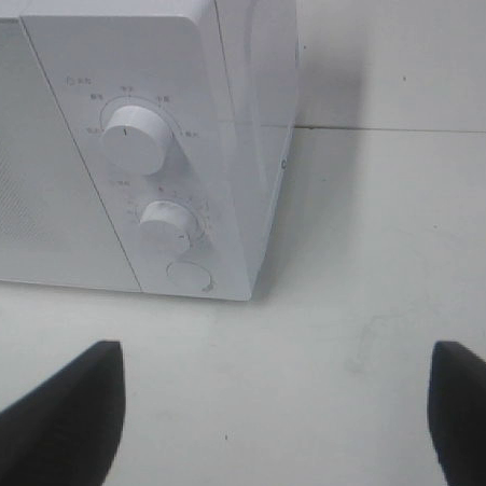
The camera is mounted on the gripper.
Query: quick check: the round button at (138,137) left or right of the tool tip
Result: left
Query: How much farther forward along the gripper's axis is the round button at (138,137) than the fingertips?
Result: 19.9 cm
